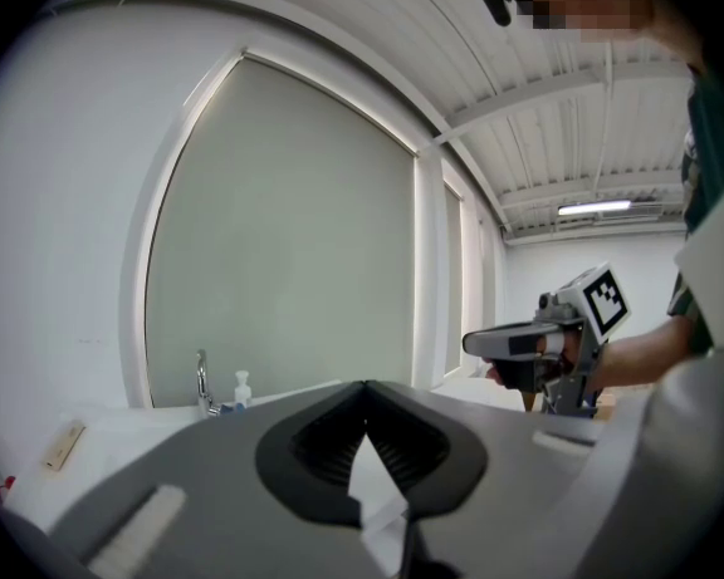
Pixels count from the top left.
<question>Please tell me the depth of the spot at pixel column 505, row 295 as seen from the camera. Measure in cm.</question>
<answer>312.3</answer>
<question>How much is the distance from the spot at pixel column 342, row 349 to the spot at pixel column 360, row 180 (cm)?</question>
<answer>102.3</answer>
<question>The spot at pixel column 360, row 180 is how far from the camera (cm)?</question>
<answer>110.3</answer>
